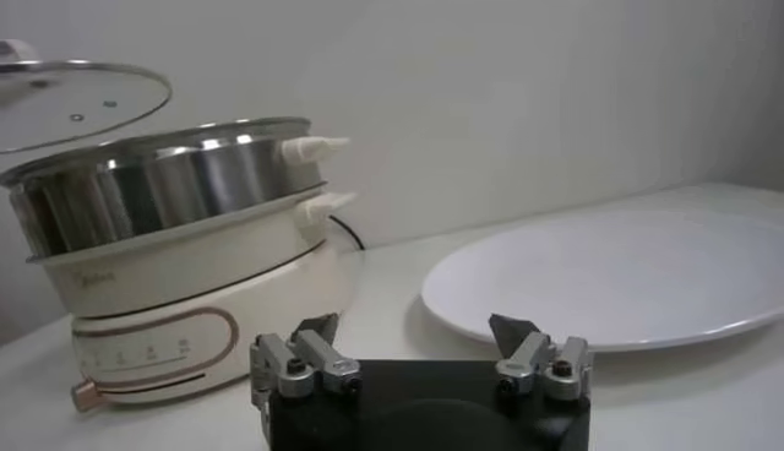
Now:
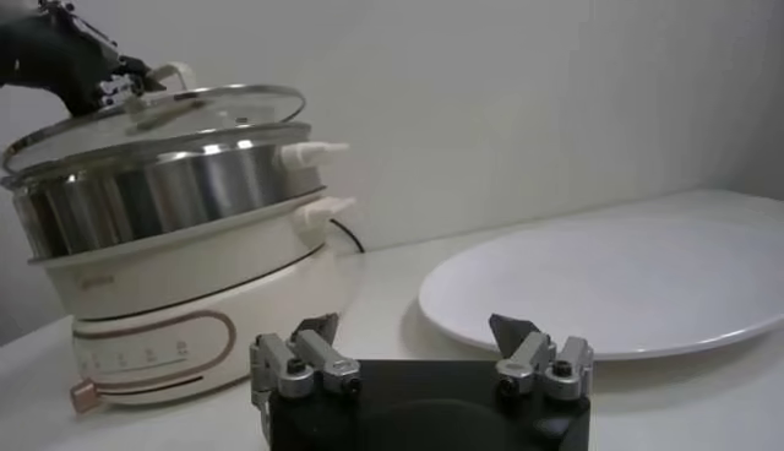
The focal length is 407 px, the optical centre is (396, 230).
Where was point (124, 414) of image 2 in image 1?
[126, 413]
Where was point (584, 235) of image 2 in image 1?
[586, 229]
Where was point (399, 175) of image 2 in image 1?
[399, 171]
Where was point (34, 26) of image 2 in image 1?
moved
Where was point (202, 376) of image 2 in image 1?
[204, 374]
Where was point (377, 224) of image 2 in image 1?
[377, 221]
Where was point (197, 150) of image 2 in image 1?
[196, 145]
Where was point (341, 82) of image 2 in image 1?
[339, 78]
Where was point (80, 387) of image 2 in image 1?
[81, 386]
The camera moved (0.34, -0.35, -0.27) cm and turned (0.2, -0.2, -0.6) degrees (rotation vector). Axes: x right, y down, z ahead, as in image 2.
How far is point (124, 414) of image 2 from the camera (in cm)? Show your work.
Same point in image 1: (126, 413)
Lens distortion: small
Without the rotation = (126, 413) rotated by (-0.2, 0.2, 0.6) degrees = (126, 411)
Parallax in y = 411 − 414 = -3 px, too small to triangulate
Depth ≈ 35.4 cm
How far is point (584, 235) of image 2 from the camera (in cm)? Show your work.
Same point in image 1: (586, 229)
Lens distortion: small
Without the rotation = (586, 229) rotated by (-0.2, 0.2, 0.6) degrees = (588, 232)
Parallax in x = 588 − 584 = 4 px, too small to triangulate
Depth ≈ 52.0 cm
